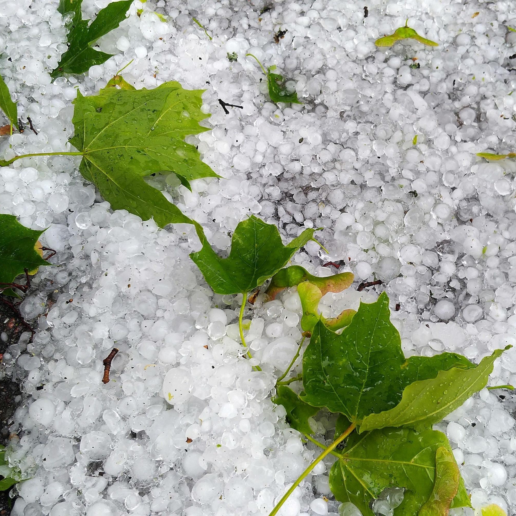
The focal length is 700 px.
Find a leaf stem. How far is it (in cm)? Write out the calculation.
Pixel: (243, 332)
Opposite edges: (243, 292), (254, 370)
Size in pixels = √((254 - 243)² + (370 - 292)²) = 79 px
Real size ≈ 4.6 cm
Depth = focal length · real size / size in pixels = 700 · 4.6 / 79 = 40.8 cm
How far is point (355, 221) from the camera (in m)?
0.473
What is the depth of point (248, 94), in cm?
51.1
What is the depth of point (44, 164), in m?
0.468
